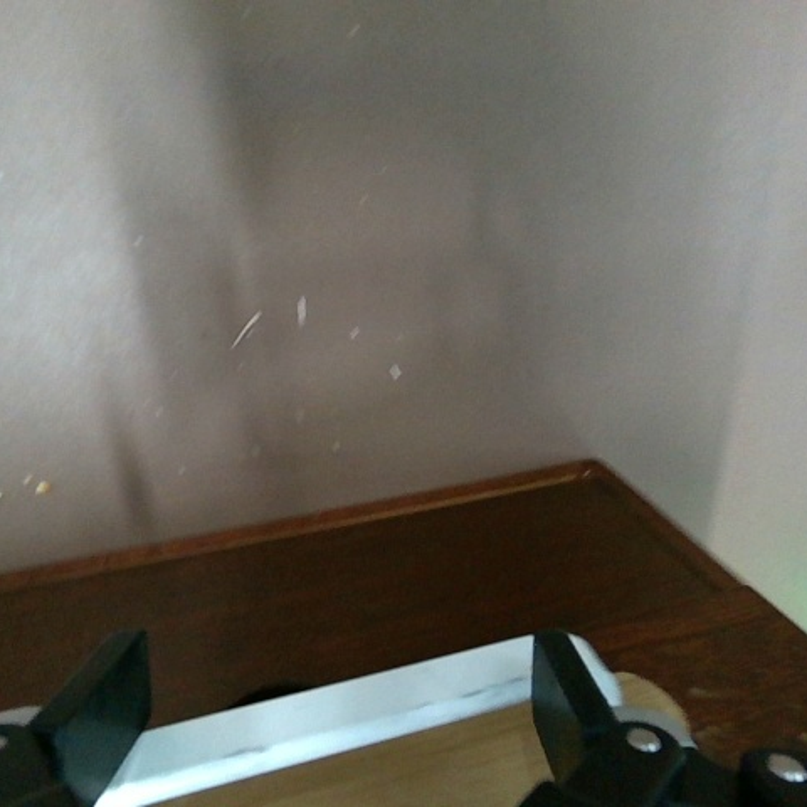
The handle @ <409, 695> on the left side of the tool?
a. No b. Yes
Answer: a
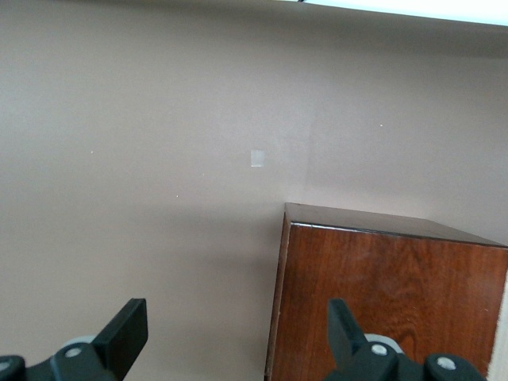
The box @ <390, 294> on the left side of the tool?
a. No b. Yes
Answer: a
